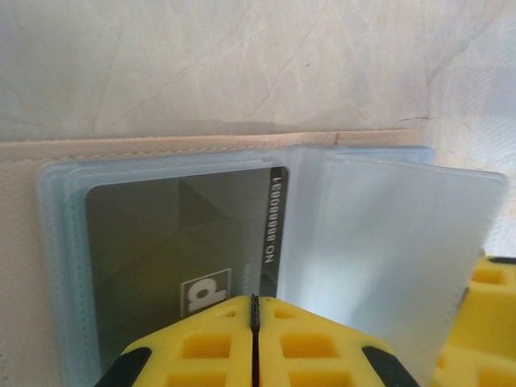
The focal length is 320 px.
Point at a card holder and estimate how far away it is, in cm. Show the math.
Location: (140, 230)
Endpoints: (49, 269), (474, 262)
Size in the image = sqrt((474 - 49)^2 + (269 - 262)^2) = 425 px
Real size: about 9.5 cm
Depth = focal length * real size / size in the image = 320 * 9.5 / 425 = 7.2 cm
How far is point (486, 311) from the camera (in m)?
0.10
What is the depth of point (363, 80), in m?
0.12
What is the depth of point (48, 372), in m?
0.07
